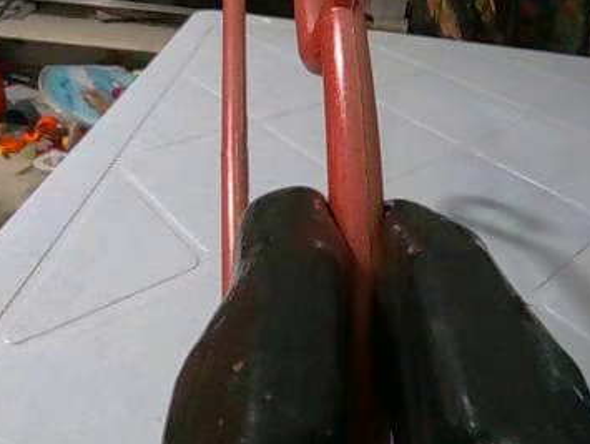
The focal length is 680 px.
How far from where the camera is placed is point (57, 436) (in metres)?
0.228

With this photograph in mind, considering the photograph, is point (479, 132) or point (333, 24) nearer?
point (333, 24)

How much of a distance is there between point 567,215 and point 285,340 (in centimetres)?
38.2

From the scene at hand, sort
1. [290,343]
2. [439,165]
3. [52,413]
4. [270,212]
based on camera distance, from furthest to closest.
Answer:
[439,165], [52,413], [270,212], [290,343]

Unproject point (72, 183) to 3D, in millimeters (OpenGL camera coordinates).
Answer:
(-124, 22, -379)

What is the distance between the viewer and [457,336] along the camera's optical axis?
0.065 m

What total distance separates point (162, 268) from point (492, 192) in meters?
0.219

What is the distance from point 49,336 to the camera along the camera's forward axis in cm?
26.8

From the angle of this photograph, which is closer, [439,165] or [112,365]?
[112,365]

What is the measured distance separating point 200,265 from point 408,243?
24.7 centimetres

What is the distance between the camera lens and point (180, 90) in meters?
0.522

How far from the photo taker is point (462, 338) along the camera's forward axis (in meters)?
0.065

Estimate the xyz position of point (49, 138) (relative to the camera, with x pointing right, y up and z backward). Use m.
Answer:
(-0.701, 0.239, -1.938)

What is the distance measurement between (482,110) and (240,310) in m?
0.523

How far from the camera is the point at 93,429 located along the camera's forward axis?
23.2 centimetres

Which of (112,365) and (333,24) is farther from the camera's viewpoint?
(112,365)

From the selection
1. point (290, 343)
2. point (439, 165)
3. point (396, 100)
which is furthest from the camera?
point (396, 100)

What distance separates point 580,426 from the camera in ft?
0.196

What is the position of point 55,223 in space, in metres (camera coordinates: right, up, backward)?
(-0.119, 0.000, -0.340)

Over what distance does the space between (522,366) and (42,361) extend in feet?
0.749

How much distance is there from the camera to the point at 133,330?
0.908 ft

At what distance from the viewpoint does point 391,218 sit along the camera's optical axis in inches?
3.46
